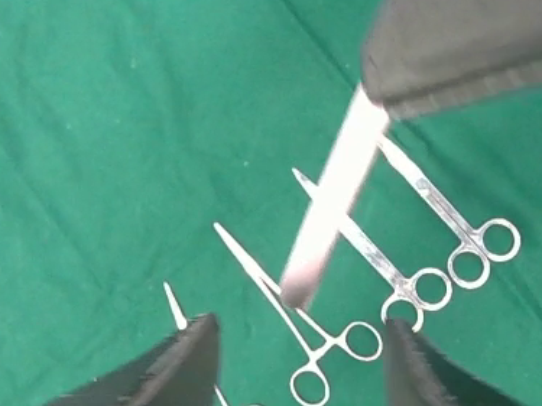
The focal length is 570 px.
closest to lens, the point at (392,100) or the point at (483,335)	point at (392,100)
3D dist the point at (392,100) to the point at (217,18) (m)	0.324
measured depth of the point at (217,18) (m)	0.410
